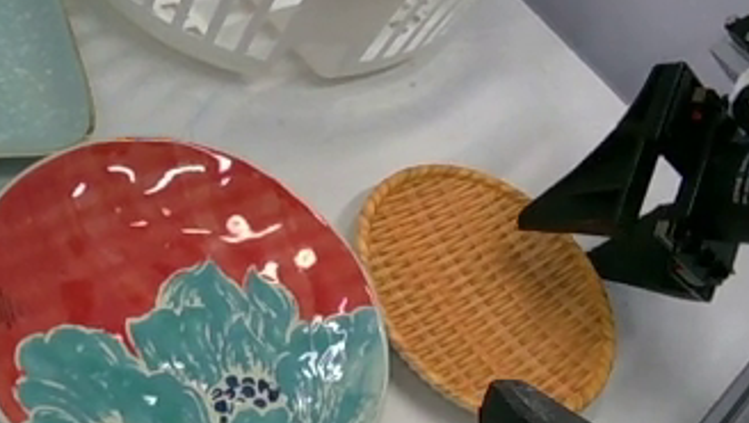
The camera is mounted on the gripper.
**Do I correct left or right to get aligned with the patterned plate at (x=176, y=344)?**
Left

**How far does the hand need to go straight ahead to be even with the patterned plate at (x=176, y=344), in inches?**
Approx. 7 inches

